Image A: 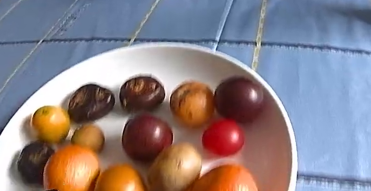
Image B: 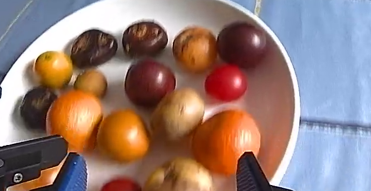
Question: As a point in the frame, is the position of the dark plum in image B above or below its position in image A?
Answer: Above.

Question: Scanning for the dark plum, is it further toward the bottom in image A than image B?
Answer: Yes.

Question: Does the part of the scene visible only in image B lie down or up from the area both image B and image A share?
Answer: Down.

